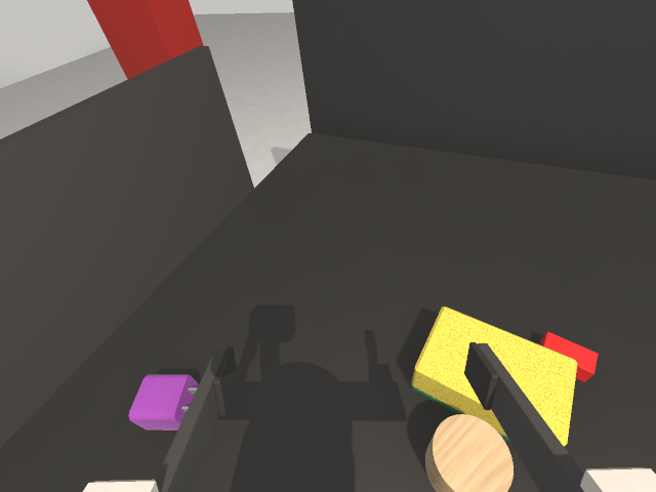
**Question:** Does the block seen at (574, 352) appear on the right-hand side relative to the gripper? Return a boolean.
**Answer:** True

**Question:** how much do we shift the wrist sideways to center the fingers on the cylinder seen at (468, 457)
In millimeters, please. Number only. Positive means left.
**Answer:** -70

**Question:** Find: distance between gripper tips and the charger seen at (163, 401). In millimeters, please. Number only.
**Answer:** 174

